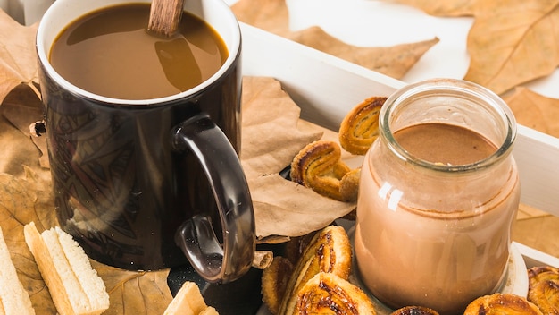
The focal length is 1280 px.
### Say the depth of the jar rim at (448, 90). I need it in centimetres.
54.7

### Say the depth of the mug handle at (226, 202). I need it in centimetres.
50.2

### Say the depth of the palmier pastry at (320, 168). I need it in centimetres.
61.3

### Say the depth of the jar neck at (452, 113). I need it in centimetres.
55.0

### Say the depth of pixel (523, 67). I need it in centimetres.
76.1

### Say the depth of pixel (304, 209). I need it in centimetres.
59.6

